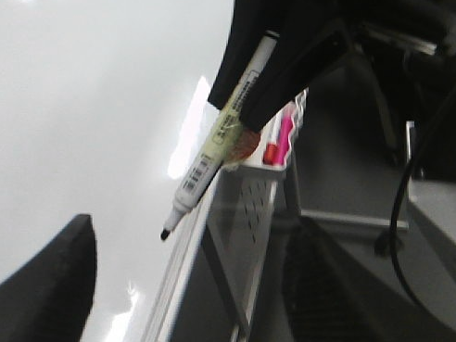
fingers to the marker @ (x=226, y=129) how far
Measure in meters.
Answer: 0.115
